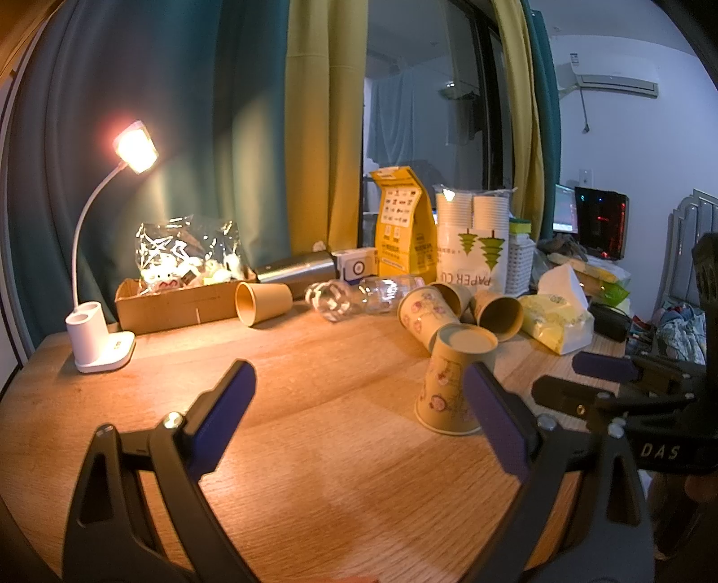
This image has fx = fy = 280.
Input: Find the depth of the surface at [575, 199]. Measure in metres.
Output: It's 1.329 metres away.
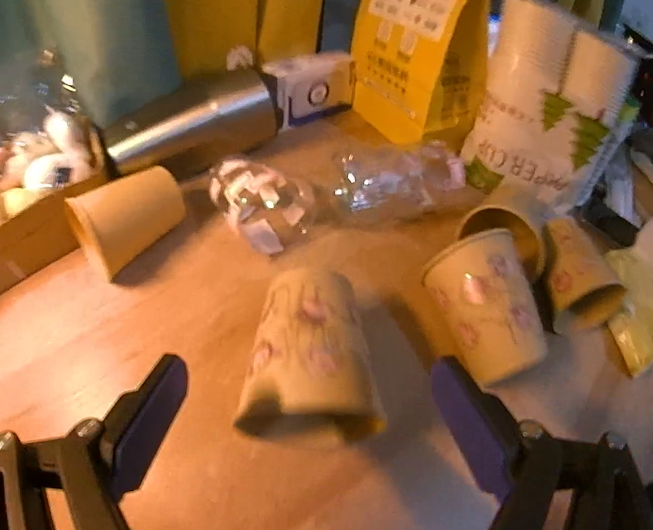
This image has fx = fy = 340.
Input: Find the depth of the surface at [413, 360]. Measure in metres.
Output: It's 0.210 metres away.
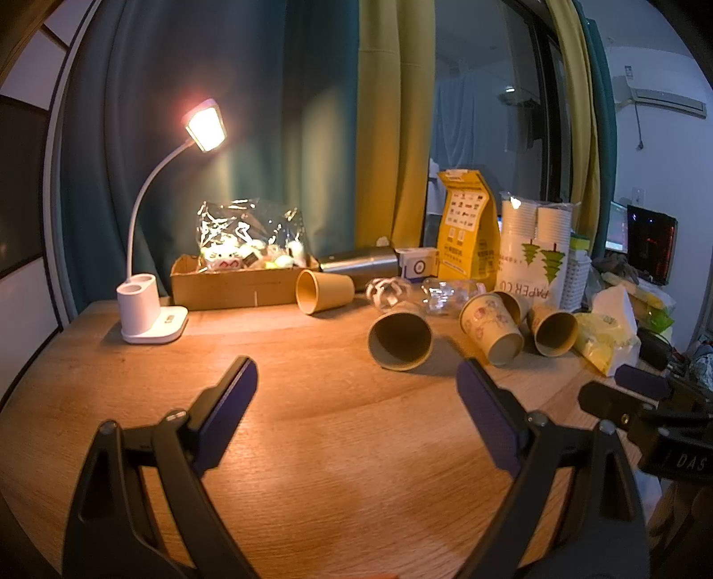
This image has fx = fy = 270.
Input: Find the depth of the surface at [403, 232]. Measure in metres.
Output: It's 0.589 metres away.
